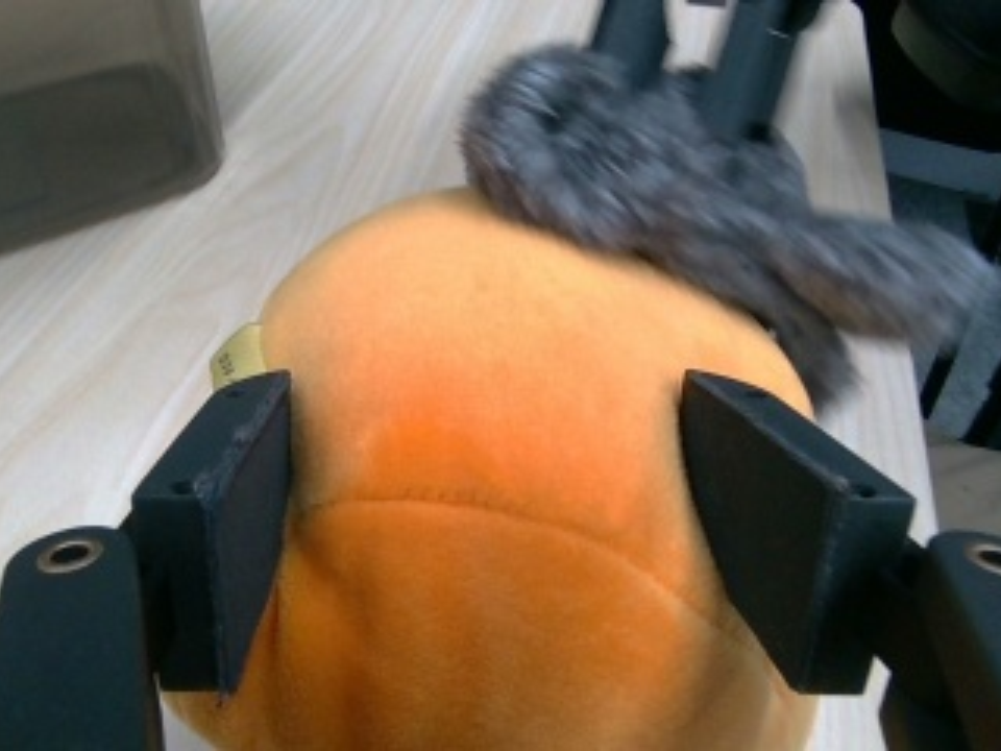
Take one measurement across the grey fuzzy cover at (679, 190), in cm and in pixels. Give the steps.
True size ~ 9.2 cm
Edges: (494, 77), (930, 342)
Size in the image = sqrt((930 - 494)**2 + (342 - 77)**2) = 510 px
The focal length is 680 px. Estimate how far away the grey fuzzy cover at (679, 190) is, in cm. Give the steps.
Distance from the camera = focal length * true size / size in the image = 680 * 9.2 / 510 = 12.3 cm
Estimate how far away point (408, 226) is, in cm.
10.7
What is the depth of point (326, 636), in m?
0.09
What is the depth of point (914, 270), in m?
0.12
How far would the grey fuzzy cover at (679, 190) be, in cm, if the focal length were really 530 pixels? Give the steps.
Distance from the camera = focal length * true size / size in the image = 530 * 9.2 / 510 = 9.6 cm
